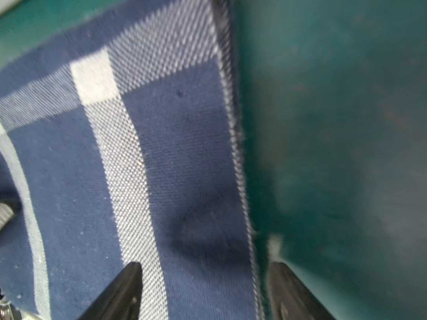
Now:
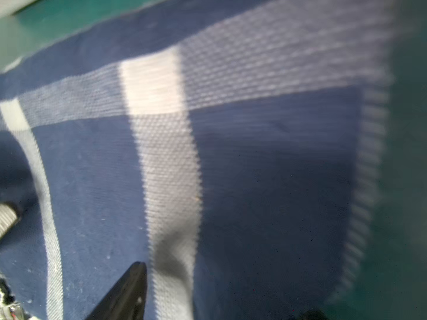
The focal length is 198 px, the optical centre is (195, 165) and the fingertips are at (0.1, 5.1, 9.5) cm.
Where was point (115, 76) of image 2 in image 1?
[68, 76]
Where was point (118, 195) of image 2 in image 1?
[83, 176]
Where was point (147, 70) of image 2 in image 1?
[89, 67]
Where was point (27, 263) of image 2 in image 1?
[14, 259]
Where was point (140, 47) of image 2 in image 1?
[82, 51]
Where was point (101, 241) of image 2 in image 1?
[75, 221]
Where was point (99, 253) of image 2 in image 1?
[74, 232]
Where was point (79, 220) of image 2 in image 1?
[56, 207]
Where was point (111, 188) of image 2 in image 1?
[77, 171]
